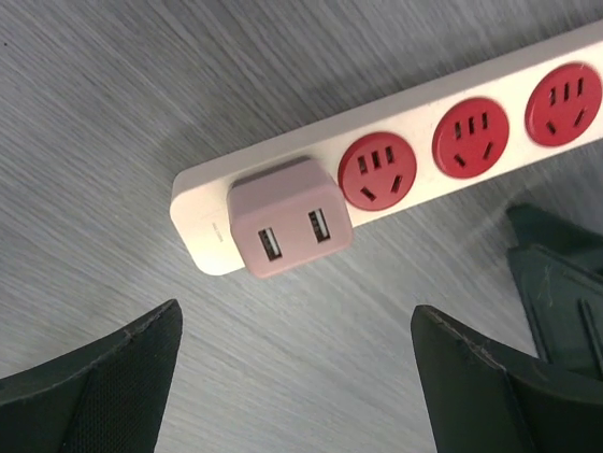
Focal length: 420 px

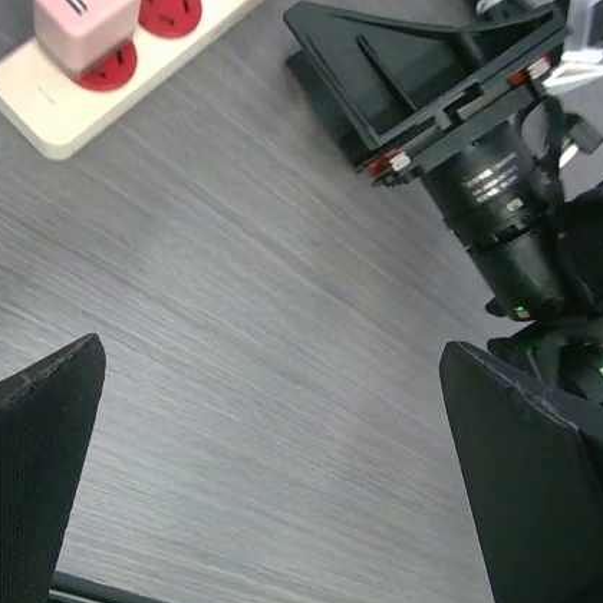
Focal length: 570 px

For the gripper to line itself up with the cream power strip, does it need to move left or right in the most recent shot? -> Left.
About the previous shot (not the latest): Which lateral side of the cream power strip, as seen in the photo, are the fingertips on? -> Left.
